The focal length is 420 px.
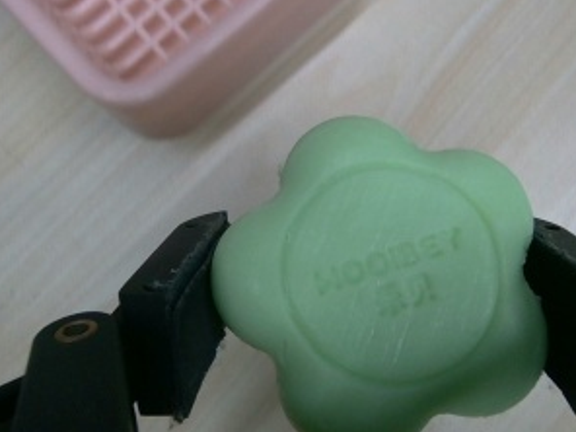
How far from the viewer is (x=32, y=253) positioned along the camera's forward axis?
0.163 metres

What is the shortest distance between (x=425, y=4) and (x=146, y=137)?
121mm

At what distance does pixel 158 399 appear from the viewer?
71 millimetres

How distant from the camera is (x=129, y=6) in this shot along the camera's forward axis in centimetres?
15.2

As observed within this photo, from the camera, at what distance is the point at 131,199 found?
0.163 metres

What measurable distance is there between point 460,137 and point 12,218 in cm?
17.1

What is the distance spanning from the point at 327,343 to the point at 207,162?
107 millimetres

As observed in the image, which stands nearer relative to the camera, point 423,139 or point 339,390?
point 339,390

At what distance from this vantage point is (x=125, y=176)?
16.4 centimetres

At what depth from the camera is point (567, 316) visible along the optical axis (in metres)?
0.071

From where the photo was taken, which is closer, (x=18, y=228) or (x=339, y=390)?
(x=339, y=390)

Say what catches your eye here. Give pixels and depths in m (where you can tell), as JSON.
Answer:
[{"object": "pink soap dish", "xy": [170, 47]}, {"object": "green soap", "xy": [384, 294], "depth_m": 0.070}]

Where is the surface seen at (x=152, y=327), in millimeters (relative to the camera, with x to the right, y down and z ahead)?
(-21, 17, 68)

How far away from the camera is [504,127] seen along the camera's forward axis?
6.17 inches

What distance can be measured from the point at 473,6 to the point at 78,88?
15.8 cm

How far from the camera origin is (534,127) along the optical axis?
6.14 inches

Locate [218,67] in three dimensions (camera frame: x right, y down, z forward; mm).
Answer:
(-23, -50, 145)
